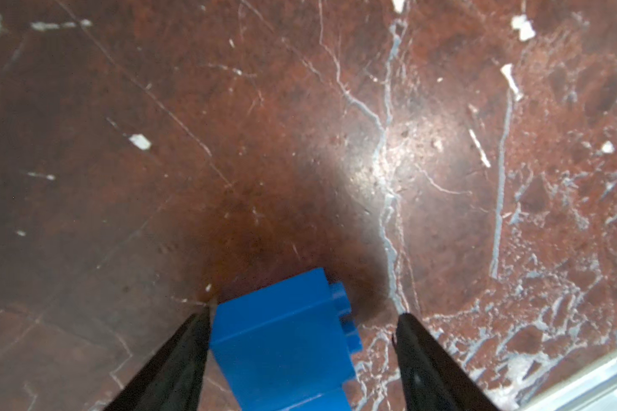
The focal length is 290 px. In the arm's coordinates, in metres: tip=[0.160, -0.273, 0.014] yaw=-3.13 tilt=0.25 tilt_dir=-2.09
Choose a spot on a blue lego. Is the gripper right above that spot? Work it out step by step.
Blue lego: at (284, 336)
Going straight down, the gripper lands at: (299, 332)
Offset right in the picture ~ -0.005 m
Offset up in the picture ~ 0.005 m
Picture right, in the arm's axes = (cos(yaw), sin(yaw)) = (cos(-3.13), sin(-3.13)) = (-1.000, -0.012)
Picture up, in the arm's axes = (-sin(yaw), cos(yaw)) = (0.012, -1.000)
Move = offset right * picture right + offset up * picture up = -0.005 * (-1.000, -0.012) + 0.005 * (0.012, -1.000) = (0.005, -0.005) m
Goal = tip + move = (0.160, -0.273) + (0.005, -0.005) = (0.165, -0.278) m
Distance to move = sqrt(0.005**2 + (-0.005)**2) = 0.007 m
Lined up (within 0.02 m)? 0.007 < 0.02, so yes
